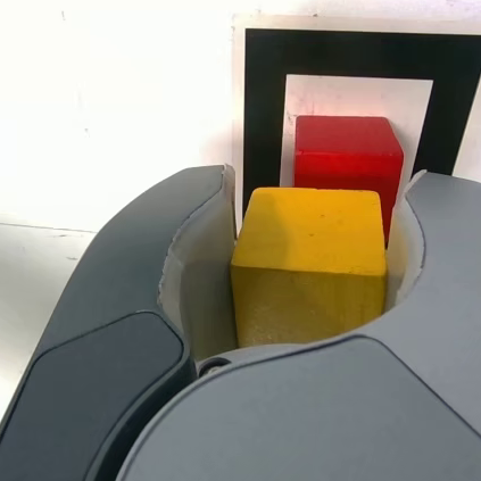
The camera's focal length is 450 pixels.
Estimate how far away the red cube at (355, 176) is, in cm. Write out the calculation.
True size ~ 3.9 cm
Endpoints: (294, 174), (400, 179)
Size in the image = sqrt((400 - 294)**2 + (179 - 174)**2) = 106 px
Distance from the camera = focal length * true size / size in the image = 450 * 3.9 / 106 = 16.6 cm
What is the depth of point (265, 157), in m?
0.21
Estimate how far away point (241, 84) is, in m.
0.20
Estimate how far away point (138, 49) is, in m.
0.19
